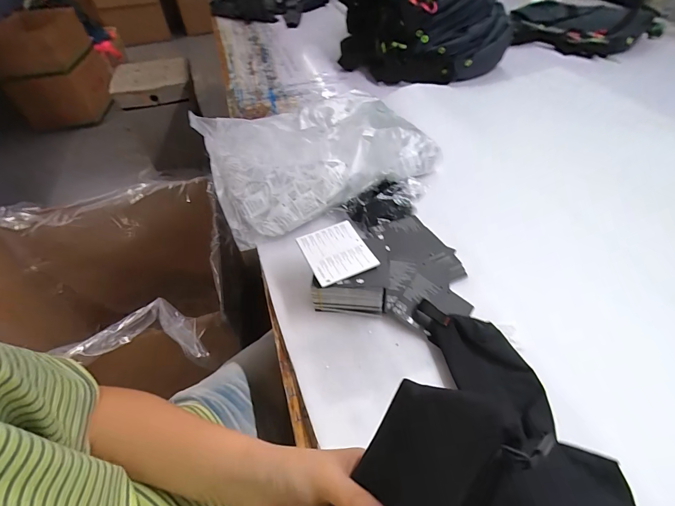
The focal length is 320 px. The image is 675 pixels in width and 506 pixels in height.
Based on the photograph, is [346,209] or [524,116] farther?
[524,116]

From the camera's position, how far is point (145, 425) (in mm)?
300

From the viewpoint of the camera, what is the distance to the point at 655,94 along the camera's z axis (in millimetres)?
1128

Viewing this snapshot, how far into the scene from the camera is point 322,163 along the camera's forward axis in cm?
60.0

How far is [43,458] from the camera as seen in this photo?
20.5 centimetres

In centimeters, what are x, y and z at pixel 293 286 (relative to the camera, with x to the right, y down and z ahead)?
(-7.2, 5.5, 51.8)

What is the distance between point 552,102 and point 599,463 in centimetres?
126.5

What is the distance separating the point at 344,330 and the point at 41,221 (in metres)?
0.90

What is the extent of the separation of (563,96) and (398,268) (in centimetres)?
116.0

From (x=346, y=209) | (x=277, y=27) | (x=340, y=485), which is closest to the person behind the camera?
(x=340, y=485)

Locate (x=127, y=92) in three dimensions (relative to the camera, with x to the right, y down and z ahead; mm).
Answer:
(-1198, -917, 1821)

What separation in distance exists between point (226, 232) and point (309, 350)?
0.50 metres

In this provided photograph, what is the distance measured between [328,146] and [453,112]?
73.7 centimetres

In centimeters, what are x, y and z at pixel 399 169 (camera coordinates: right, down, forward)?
(12.6, -17.2, 65.3)

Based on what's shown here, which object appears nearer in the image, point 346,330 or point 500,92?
point 346,330

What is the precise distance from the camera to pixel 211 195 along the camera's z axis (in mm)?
933

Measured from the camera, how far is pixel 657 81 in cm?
112.8

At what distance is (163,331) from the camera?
643mm

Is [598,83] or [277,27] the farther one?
[277,27]

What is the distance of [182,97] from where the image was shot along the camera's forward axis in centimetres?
191.3

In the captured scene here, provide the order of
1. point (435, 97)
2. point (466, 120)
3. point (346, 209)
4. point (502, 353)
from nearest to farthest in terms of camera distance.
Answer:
1. point (502, 353)
2. point (346, 209)
3. point (435, 97)
4. point (466, 120)

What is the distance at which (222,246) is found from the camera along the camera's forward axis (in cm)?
81.2

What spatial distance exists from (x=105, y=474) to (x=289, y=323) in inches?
10.24
